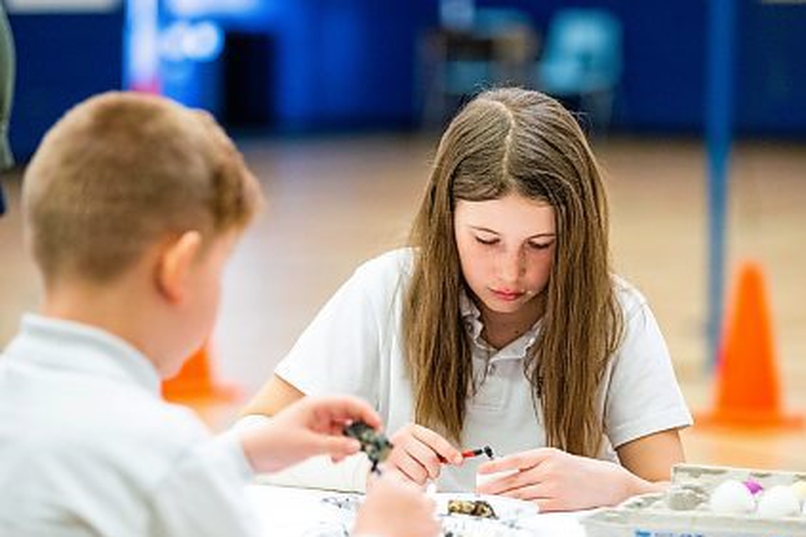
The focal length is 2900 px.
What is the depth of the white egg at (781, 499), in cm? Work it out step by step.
Opposite edges: (757, 501), (800, 501)
Physical size ≈ 5.4 cm
Size in the image = 800 − 757 = 43 px
Distance = focal length × physical size / size in the image = 2900 × 5.4 / 43 = 364.2 cm
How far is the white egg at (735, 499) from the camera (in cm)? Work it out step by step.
Opposite edges: (709, 498), (755, 498)
Physical size ≈ 5.9 cm
Size in the image = 755 − 709 = 46 px
Distance = focal length × physical size / size in the image = 2900 × 5.9 / 46 = 372.0 cm
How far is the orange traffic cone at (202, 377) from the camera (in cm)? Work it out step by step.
Opposite edges: (163, 395), (212, 362)
Physical size ≈ 20.9 cm
Size in the image = √((212 − 163)² + (395 − 362)²) = 59 px
Distance = focal length × physical size / size in the image = 2900 × 20.9 / 59 = 1027.3 cm
